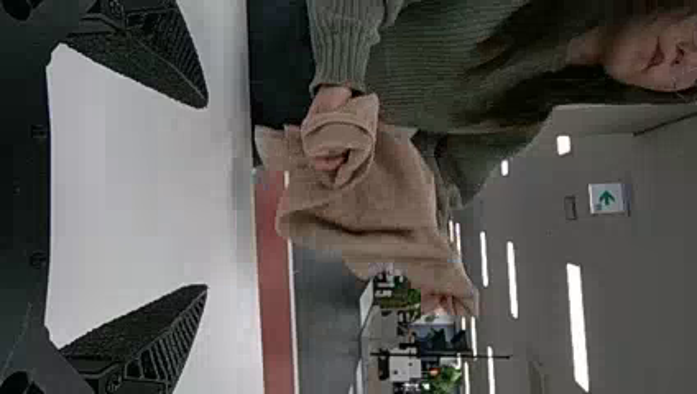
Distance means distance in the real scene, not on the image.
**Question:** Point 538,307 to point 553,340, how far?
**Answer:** Close to 0.55m.

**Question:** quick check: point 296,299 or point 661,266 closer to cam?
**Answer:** Should be point 661,266.

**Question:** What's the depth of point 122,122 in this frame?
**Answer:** About 0.33m from the camera.

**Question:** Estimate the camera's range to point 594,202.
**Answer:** Maybe 2.69m.

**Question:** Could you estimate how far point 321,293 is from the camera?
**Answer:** Its depth is about 4.05m.

